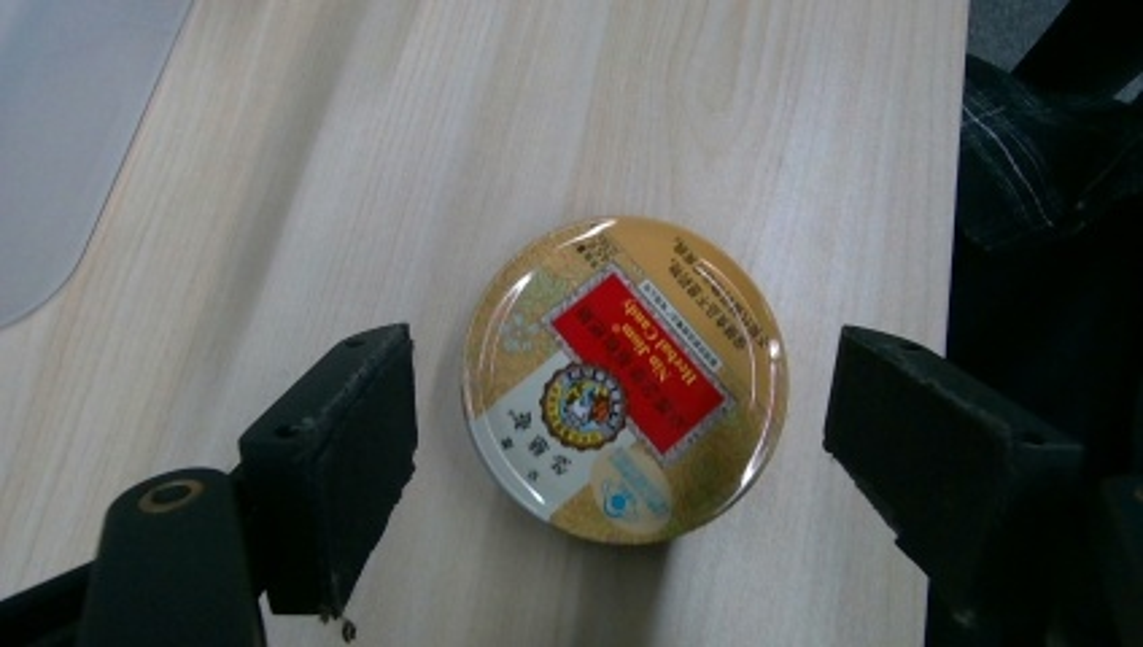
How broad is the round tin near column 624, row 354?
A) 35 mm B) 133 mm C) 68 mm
C
